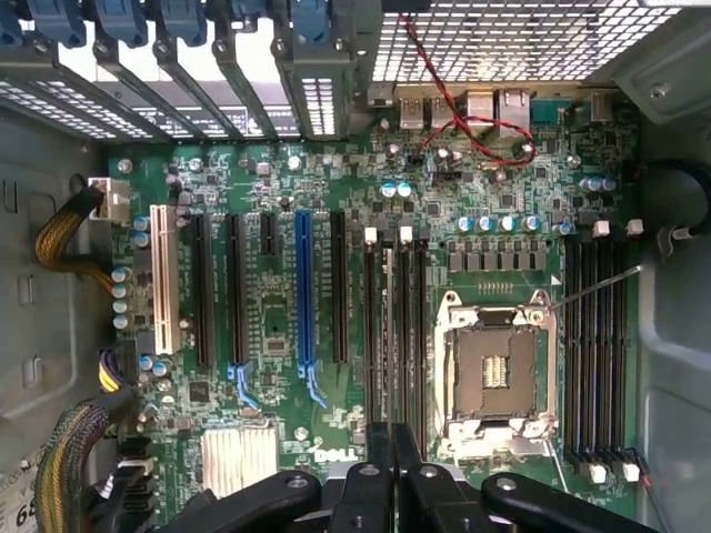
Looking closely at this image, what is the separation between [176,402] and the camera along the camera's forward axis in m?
0.267

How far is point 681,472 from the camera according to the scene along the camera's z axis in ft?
0.799

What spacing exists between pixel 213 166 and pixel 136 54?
0.360ft

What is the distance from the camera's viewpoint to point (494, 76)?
0.220 meters

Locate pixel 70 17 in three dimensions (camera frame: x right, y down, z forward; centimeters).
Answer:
(-9.1, -8.2, 13.9)

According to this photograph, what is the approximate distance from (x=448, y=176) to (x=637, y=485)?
23.0 centimetres

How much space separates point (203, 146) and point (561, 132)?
0.715 feet

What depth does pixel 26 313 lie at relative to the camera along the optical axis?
20.0 centimetres

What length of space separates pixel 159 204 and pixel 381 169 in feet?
0.443

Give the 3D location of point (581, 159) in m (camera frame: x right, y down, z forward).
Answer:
(0.140, -0.069, 0.268)

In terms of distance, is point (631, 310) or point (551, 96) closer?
point (551, 96)

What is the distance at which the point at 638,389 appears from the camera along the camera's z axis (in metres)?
0.274

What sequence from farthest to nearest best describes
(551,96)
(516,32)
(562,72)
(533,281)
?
1. (533,281)
2. (551,96)
3. (562,72)
4. (516,32)

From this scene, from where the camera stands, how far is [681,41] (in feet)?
0.571

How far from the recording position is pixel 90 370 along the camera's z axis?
24.7 centimetres

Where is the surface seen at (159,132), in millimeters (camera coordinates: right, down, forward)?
(-108, -77, 240)

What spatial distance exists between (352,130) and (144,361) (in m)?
0.184

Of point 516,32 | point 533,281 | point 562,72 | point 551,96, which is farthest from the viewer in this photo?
point 533,281

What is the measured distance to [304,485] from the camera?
0.091 metres

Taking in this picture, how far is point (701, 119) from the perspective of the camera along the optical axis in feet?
0.719

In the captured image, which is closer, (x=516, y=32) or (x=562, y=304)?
(x=516, y=32)

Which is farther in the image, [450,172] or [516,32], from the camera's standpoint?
[450,172]

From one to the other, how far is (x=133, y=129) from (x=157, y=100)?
0.165 ft
